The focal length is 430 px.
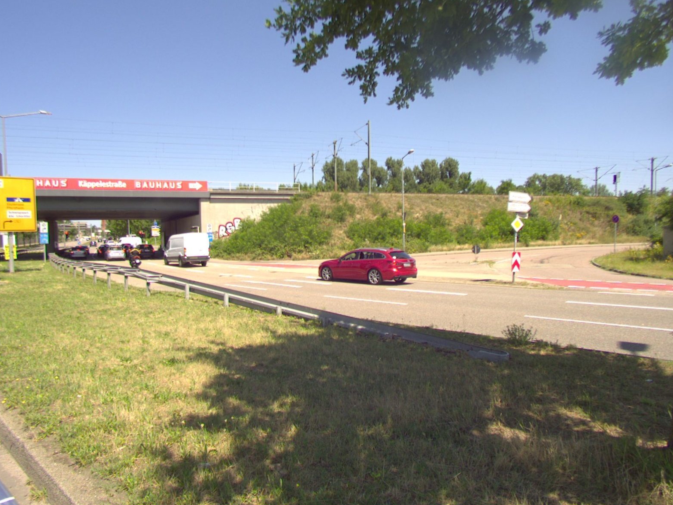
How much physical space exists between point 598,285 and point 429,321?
1116 centimetres

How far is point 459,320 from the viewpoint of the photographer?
8.66 meters

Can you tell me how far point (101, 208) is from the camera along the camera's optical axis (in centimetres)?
4207

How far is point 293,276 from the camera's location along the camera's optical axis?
23.1m

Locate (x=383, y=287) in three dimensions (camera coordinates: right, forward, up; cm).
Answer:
(182, 1688, -130)

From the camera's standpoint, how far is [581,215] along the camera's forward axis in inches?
2229

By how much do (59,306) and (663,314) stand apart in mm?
14040

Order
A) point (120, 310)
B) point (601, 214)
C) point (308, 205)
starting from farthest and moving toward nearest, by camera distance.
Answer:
1. point (601, 214)
2. point (308, 205)
3. point (120, 310)

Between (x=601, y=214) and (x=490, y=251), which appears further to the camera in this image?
(x=601, y=214)

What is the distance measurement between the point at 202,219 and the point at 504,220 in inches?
1324

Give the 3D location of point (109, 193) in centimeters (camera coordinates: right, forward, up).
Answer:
(-2217, 4041, 554)

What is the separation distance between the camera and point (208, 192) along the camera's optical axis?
4478cm

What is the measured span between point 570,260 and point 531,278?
1376cm

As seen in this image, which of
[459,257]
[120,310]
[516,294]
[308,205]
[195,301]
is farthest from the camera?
[308,205]

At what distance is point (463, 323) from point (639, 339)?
267 centimetres

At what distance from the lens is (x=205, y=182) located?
145ft

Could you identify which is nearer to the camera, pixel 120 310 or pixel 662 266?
pixel 120 310

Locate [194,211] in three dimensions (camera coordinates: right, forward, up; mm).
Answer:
(-15435, 45568, 4372)

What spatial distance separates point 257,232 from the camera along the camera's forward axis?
1548 inches

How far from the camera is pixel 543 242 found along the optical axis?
45.9 m

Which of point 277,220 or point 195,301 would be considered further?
point 277,220

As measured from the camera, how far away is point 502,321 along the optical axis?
8.60 metres

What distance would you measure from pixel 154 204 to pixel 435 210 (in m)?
31.6
